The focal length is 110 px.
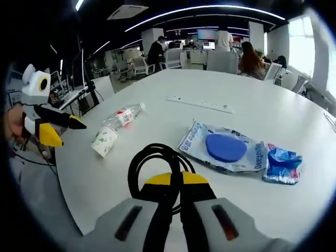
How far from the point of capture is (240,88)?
536 mm

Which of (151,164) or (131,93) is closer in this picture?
(151,164)

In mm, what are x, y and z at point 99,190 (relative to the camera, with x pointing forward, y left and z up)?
(188, 183, -171)

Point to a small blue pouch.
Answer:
(281,157)

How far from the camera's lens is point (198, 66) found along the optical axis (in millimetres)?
4321

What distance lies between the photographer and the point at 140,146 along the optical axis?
0.986ft

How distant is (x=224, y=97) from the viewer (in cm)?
46.3

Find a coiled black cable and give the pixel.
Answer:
(151, 156)

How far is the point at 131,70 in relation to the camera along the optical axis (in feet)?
13.482

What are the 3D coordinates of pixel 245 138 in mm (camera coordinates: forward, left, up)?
(257, -199, -45)

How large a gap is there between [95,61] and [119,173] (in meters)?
5.945

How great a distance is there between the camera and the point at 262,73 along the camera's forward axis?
1.183 meters

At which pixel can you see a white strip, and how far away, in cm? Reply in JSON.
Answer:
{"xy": [199, 103], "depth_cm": 43.8}

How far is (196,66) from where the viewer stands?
440.8cm

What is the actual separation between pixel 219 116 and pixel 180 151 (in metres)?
0.191

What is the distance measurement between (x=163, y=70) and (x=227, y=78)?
0.639 meters

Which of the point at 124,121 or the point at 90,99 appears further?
the point at 90,99

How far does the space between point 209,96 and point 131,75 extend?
4481 mm

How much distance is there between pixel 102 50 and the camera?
3.726 metres

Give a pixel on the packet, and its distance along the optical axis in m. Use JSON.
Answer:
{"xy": [223, 149], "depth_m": 0.241}

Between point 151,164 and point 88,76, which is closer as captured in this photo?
point 151,164
